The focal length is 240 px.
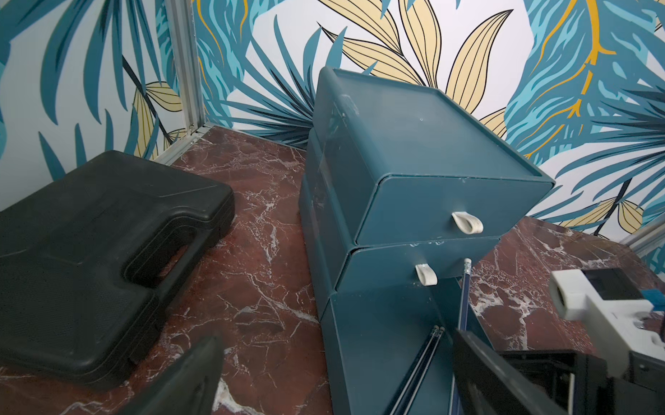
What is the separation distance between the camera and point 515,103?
496 mm

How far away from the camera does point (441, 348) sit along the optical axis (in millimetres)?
320

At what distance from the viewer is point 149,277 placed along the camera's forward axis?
284mm

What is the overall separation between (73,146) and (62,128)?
2.8cm

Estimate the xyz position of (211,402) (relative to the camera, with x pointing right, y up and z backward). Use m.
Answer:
(-0.044, -0.066, -0.089)

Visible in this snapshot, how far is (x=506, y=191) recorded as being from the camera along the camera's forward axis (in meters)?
0.208

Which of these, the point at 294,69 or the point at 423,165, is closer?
the point at 423,165

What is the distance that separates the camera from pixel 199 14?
0.473 meters

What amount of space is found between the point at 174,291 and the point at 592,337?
0.381 m

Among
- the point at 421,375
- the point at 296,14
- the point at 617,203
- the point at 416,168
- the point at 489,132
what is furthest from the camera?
the point at 617,203

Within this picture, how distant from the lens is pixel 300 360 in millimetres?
279

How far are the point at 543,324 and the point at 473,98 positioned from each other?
1.355 ft

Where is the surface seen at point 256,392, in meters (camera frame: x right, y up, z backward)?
(-0.078, -0.178, -0.249)

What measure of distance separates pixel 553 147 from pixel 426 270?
0.532 meters

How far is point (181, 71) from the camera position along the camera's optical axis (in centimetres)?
51.4

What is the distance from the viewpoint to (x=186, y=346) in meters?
0.263

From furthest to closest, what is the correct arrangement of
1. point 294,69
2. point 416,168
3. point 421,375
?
point 294,69
point 421,375
point 416,168

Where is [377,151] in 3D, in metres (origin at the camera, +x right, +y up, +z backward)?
(0.034, 0.039, -0.180)

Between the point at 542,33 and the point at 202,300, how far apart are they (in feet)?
2.231

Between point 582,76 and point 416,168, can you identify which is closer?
point 416,168

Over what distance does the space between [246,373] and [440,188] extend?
26.0 cm

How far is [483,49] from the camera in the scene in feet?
1.470

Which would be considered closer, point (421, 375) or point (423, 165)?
point (423, 165)
